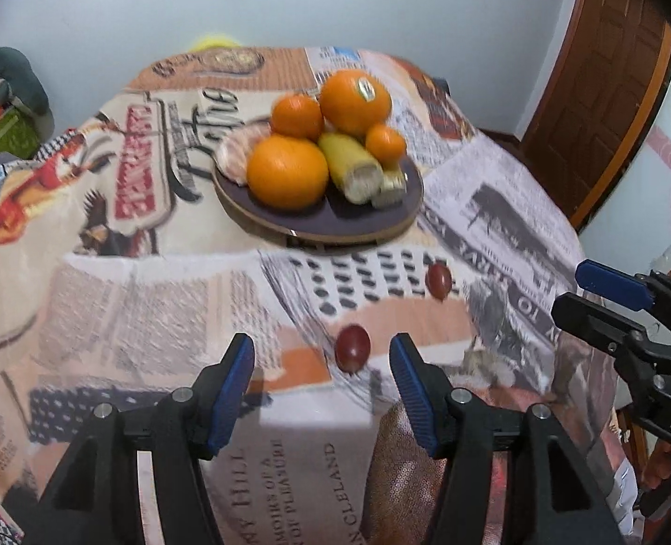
1. The biggest orange at [354, 101] and the point at [134, 416]: which of them is farther from the lens? Reply in plain English.
It's the biggest orange at [354, 101].
2. Need the closer of the point at [217, 297] and the dark round plate at [360, 225] to the camera. Reply in plain English.
the point at [217, 297]
3. Checking: how far is the point at [226, 416] from my camera right now? Reply in plain English.
Close to 3.0 in.
4. Compare the depth of the point at [326, 239] and the point at [534, 197]. Which is farther? Reply in plain English.
The point at [534, 197].
